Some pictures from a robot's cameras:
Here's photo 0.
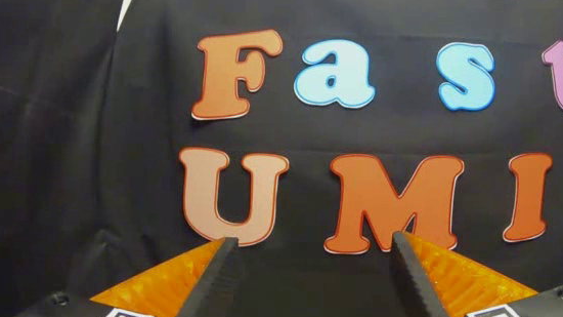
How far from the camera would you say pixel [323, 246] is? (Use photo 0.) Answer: 822 mm
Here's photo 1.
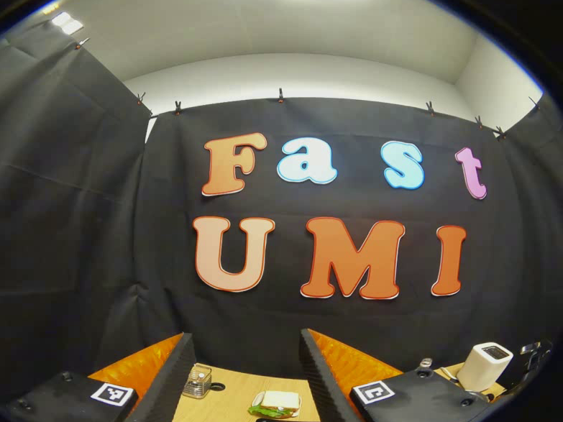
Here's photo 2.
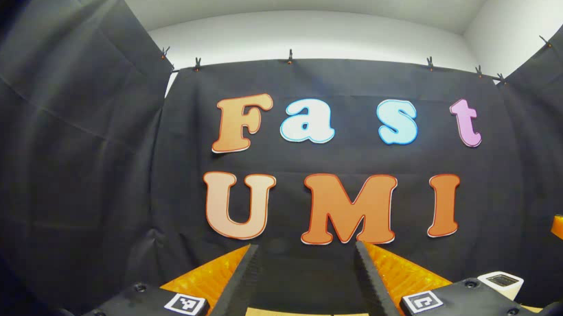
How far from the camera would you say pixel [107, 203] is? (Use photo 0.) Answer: 878 mm
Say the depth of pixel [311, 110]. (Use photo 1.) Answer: 871 mm
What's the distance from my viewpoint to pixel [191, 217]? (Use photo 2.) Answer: 811 mm
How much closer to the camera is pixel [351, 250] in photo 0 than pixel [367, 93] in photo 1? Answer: 643 mm
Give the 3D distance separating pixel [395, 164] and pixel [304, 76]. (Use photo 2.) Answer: 525 mm
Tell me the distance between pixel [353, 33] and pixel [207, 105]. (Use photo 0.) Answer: 470 mm
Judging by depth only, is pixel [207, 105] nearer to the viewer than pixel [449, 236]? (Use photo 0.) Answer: nope
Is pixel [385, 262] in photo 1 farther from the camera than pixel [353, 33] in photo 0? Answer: nope
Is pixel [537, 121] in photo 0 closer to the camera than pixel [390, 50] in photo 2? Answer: yep
